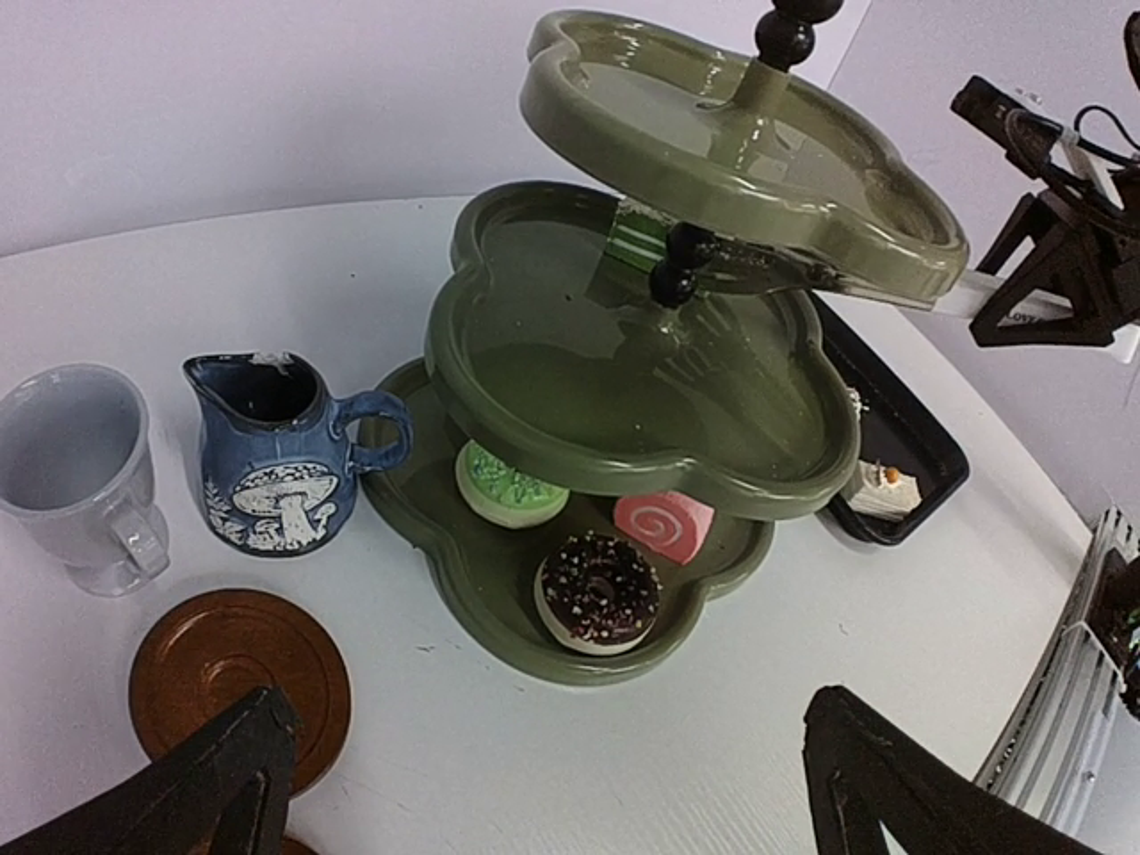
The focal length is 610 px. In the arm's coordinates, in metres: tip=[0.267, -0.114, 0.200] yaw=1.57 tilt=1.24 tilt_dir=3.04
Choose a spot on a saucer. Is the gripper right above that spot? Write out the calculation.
Saucer: pixel (241, 668)
Going straight down, the gripper lands at: (428, 830)
Offset right in the image ≈ -0.099 m
Offset up in the image ≈ 0.061 m
Image right, in the arm's axes = (cos(yaw), sin(yaw)) = (cos(1.57), sin(1.57)) = (0.001, 1.000)
Image up, in the arm's axes = (-sin(yaw), cos(yaw)) = (-1.000, 0.001)
Move = offset right × image right + offset up × image up = -0.099 × (0.001, 1.000) + 0.061 × (-1.000, 0.001) = (-0.061, -0.099) m
Goal = tip + move = (0.267, -0.114) + (-0.061, -0.099) = (0.206, -0.213) m
Length of the move = √((-0.061)² + (-0.099)²) = 0.116 m
Lined up (within 0.02 m)? 0.116 ≥ 0.02, so no
